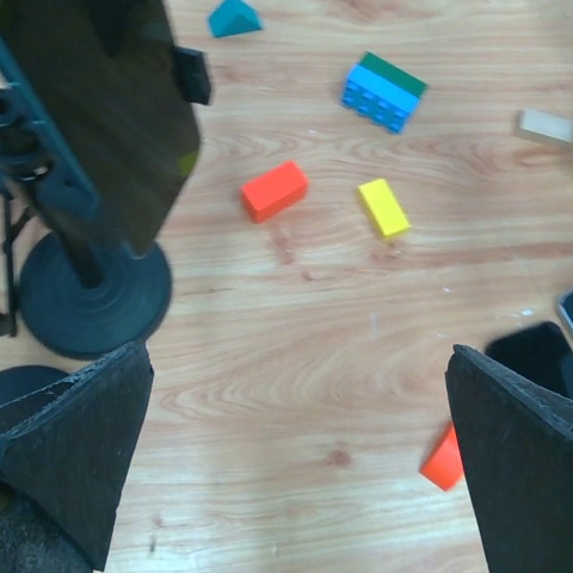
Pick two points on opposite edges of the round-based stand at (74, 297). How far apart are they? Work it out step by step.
True span ≈ 10.8 cm
Endpoints: (17, 292), (167, 307)
Span in pixels = sqrt((167 - 17)^2 + (307 - 292)^2) = 151 px
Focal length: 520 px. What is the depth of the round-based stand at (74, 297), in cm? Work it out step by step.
Distance = focal length * true span / span in pixels = 520 * 10.8 / 151 = 37.2 cm
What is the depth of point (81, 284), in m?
0.373
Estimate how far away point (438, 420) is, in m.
0.389
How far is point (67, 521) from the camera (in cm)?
9.5
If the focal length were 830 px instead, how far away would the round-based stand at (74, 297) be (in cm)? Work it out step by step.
Distance = focal length * true span / span in pixels = 830 * 10.8 / 151 = 59.4 cm
